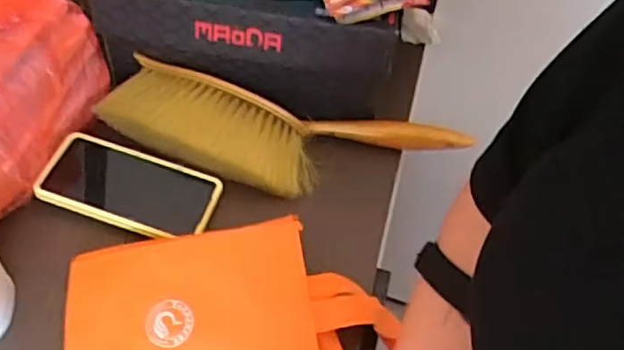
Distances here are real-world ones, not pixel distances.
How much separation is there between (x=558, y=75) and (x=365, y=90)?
33.3 centimetres

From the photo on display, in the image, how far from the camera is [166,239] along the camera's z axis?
54.9cm

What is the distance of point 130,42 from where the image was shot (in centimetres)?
62.0

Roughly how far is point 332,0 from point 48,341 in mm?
412

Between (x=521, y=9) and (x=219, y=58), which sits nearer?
(x=219, y=58)

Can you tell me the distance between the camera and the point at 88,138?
1.989 feet

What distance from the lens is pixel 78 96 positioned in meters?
0.618

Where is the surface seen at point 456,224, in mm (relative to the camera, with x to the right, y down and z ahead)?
(97, 33, 417)

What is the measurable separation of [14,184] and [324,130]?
312mm

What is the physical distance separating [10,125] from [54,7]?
141 mm

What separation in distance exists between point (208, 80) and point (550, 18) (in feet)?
1.635

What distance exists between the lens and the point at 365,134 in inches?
25.99

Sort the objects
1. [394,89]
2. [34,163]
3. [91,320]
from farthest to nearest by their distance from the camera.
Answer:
[394,89], [34,163], [91,320]

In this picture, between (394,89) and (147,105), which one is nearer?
(147,105)

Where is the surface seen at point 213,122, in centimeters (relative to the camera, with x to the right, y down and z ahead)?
(-10.1, -5.4, 60.8)

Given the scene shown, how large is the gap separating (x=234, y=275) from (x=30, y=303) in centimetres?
19.7

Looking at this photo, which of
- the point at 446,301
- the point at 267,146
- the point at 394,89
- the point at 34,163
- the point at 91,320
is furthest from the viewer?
the point at 394,89

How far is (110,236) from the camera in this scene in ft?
1.868

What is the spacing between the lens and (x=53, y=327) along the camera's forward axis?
554 millimetres

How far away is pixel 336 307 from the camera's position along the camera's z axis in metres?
0.515

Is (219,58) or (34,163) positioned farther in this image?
(219,58)

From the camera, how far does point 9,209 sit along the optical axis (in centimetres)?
55.7

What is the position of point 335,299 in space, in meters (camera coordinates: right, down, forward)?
(0.018, 0.103, 0.518)
